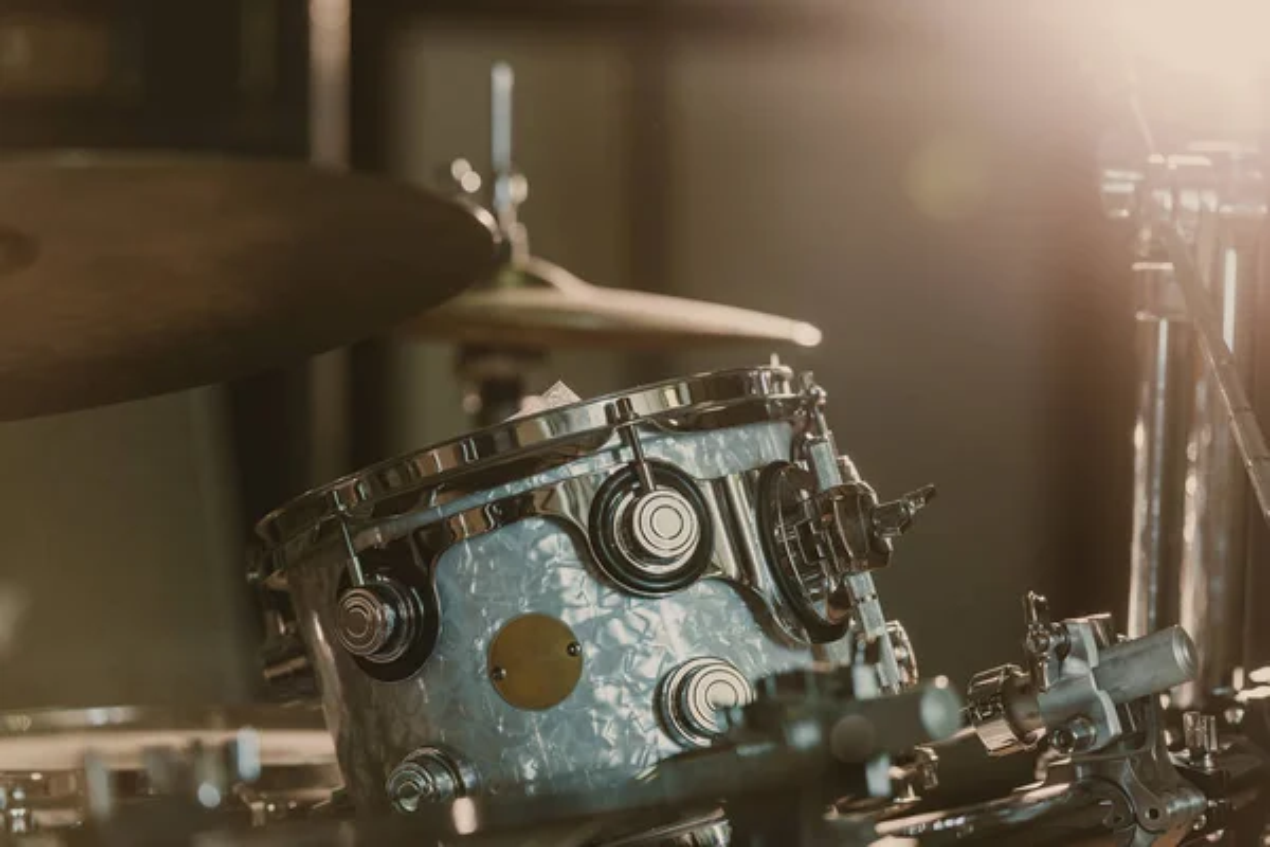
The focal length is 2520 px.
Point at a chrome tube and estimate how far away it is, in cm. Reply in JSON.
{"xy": [1218, 445], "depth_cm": 131.8}
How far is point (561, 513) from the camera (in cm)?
116.7
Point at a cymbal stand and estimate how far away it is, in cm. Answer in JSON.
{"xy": [506, 197], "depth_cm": 187.1}
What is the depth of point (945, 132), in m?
2.357
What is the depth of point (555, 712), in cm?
116.4
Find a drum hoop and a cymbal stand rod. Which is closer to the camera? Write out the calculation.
Drum hoop: at (511, 447), depth ≈ 116.1 cm
Cymbal stand rod: at (502, 147), depth ≈ 193.2 cm
Depths: 116.1 < 193.2
Answer: drum hoop
